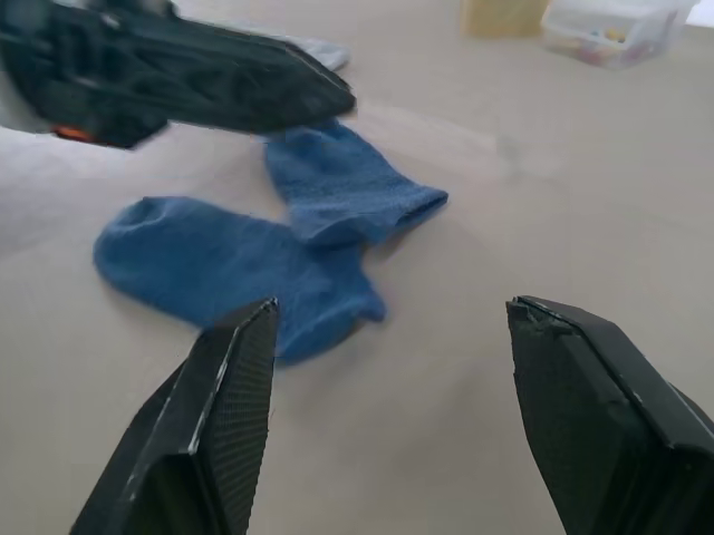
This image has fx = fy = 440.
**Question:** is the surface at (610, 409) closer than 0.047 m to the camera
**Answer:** No

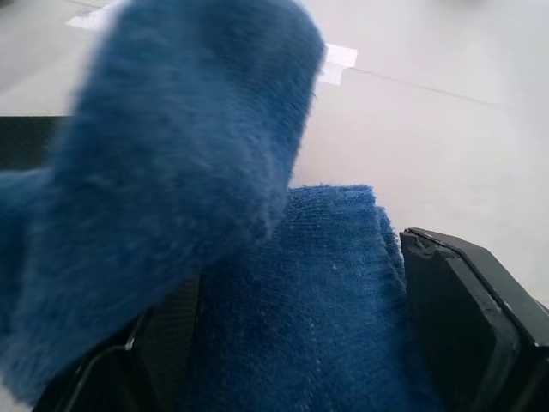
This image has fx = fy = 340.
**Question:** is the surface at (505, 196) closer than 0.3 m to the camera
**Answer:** Yes

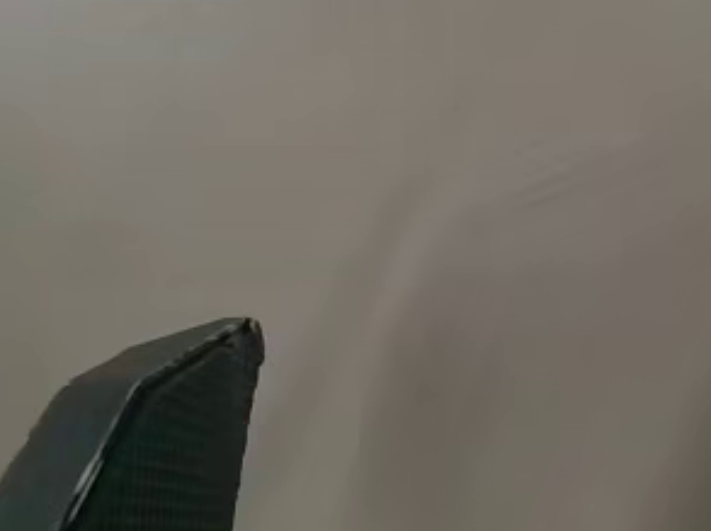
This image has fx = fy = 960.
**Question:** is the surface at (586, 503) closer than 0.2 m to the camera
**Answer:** Yes

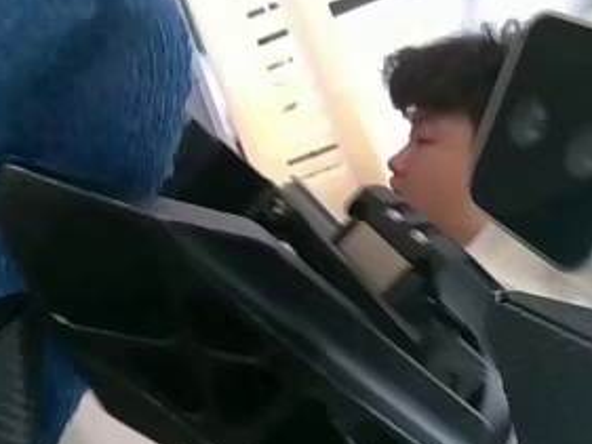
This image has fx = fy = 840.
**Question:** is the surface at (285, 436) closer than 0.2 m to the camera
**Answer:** Yes

